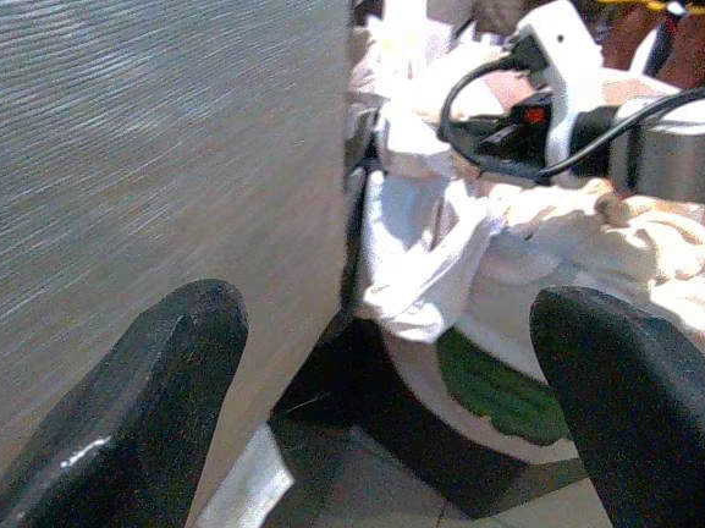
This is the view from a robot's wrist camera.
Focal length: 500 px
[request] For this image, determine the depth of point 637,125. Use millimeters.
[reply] 287
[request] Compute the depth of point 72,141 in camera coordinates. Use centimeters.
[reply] 12.5
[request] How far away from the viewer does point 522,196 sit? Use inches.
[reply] 16.2
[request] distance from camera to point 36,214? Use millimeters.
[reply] 124
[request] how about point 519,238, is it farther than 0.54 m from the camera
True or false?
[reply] False
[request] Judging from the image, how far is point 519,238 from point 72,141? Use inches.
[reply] 12.9
